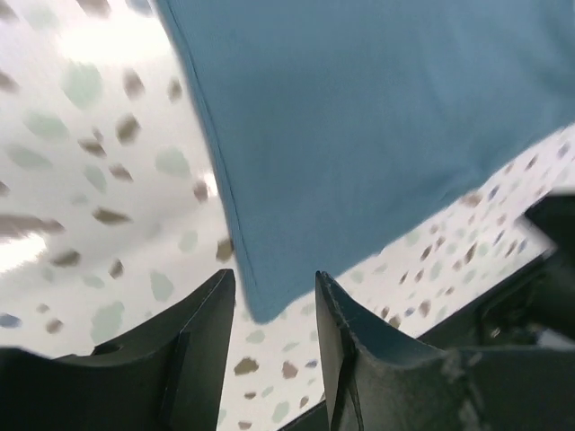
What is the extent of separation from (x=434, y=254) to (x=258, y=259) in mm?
181

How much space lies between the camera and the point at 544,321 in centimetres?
39.6

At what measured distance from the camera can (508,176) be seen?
1.149 feet

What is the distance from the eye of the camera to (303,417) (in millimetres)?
307

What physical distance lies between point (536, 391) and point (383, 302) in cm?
29.4

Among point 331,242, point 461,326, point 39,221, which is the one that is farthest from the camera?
point 461,326

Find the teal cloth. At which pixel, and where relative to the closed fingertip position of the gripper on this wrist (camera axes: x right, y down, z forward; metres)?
(378, 134), offset (0.071, -0.086, 0.109)

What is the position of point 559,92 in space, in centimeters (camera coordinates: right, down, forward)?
(27.0, -12.8, 35.2)

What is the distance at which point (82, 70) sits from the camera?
0.164 m

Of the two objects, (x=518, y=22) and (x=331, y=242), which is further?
(x=518, y=22)

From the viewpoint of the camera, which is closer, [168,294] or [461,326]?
[168,294]

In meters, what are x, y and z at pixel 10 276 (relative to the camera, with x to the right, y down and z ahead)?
(-0.142, 0.029, 0.174)

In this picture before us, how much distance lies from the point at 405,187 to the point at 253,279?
14.4 centimetres

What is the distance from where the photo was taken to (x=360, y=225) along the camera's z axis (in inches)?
10.80

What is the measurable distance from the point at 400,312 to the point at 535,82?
0.833 feet

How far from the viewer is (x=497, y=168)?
338 mm

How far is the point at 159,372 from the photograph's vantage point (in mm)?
61

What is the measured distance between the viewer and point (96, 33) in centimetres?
16.3
